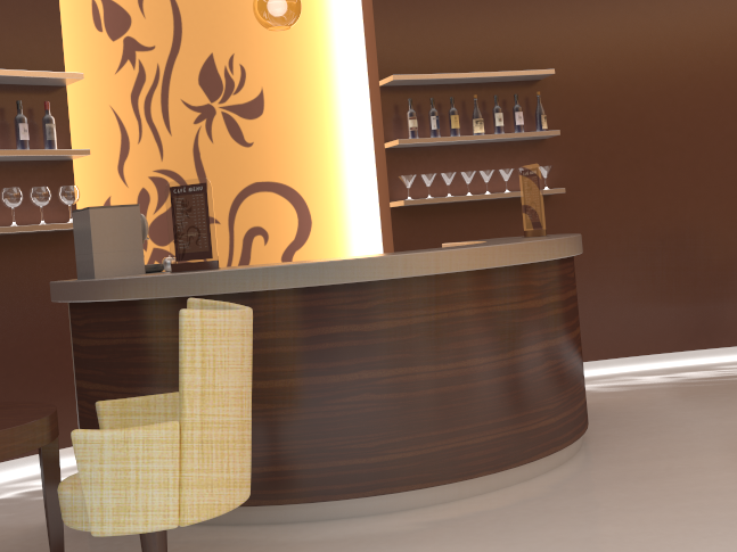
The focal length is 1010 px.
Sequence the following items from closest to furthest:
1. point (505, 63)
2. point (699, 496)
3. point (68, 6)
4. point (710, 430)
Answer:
point (699, 496)
point (710, 430)
point (68, 6)
point (505, 63)

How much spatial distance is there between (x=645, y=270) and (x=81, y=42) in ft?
14.5

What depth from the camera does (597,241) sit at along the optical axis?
299 inches

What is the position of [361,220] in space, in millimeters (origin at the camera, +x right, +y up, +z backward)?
(-54, 440, -7914)

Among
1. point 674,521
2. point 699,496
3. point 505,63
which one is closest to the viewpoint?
point 674,521

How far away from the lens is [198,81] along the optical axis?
7.26m

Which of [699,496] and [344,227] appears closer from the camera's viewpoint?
[699,496]

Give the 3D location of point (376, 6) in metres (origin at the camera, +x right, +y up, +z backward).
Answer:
(0.06, 1.92, -7.11)

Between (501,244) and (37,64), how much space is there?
10.2 feet

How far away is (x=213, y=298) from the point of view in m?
4.33

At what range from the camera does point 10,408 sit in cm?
372

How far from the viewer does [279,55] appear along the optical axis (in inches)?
298

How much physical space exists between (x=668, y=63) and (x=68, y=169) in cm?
448

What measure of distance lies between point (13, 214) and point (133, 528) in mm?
3084

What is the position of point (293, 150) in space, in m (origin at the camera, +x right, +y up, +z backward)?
(-0.57, 0.95, -7.63)

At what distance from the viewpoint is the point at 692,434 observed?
5346 millimetres

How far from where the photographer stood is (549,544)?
3763 mm

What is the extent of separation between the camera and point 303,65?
7671 millimetres

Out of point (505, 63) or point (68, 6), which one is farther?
point (505, 63)

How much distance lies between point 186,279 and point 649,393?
3587 mm

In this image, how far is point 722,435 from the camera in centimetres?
526

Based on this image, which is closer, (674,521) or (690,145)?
(674,521)

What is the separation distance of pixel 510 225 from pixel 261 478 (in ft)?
12.1
